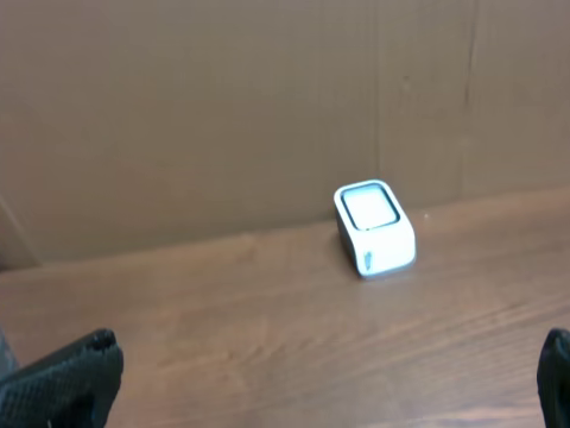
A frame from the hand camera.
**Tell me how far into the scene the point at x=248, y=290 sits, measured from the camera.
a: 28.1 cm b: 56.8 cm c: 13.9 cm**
b

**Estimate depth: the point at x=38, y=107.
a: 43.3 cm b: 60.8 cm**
b

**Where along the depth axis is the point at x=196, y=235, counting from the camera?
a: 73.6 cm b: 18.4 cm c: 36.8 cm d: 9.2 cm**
a

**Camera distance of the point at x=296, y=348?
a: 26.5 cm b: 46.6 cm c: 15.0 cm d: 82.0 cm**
b

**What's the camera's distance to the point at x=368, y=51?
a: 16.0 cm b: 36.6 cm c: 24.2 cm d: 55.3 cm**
d

